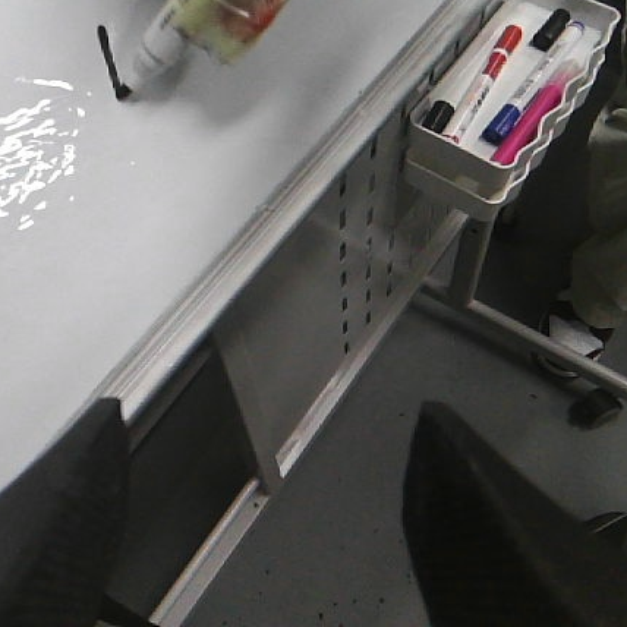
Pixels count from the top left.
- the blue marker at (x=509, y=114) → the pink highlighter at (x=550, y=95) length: 4 centimetres
